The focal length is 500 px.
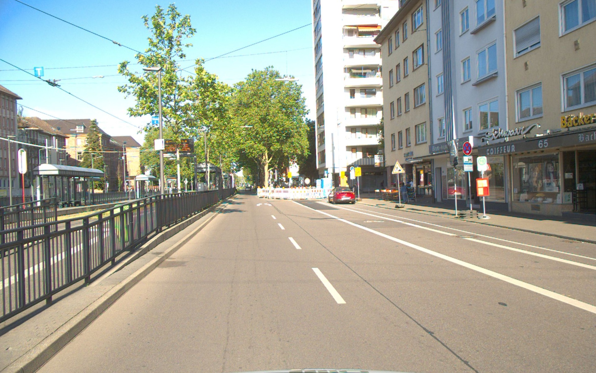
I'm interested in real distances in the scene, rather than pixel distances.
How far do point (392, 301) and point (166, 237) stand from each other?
8.21 m

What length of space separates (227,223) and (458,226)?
9550 mm

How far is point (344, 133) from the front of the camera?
7388cm

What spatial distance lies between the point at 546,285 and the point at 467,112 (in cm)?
2370

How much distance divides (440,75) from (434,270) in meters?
26.5

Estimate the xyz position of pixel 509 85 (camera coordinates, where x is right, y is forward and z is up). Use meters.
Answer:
(10.14, 24.56, 4.54)

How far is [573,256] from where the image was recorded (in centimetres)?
1107

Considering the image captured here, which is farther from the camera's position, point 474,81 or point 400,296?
point 474,81

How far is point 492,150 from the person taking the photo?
925 inches

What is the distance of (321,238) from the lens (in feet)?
50.0

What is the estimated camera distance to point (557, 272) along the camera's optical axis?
29.7ft

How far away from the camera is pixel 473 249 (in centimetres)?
1232

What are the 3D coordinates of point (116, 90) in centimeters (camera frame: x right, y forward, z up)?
(-731, 1968, 348)

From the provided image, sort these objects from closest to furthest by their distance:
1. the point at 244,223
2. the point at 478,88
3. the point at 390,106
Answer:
1. the point at 244,223
2. the point at 478,88
3. the point at 390,106

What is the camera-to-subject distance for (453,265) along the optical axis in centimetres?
1000

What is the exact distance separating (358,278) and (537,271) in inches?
134

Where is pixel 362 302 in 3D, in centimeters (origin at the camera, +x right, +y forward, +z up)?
(80, 672, -152)

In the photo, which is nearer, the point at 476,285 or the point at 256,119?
the point at 476,285

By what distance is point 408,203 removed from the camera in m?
37.7

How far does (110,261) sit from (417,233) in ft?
35.3

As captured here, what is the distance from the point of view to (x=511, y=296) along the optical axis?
7027 mm

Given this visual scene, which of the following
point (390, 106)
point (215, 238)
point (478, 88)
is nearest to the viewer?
point (215, 238)

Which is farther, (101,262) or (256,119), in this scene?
(256,119)
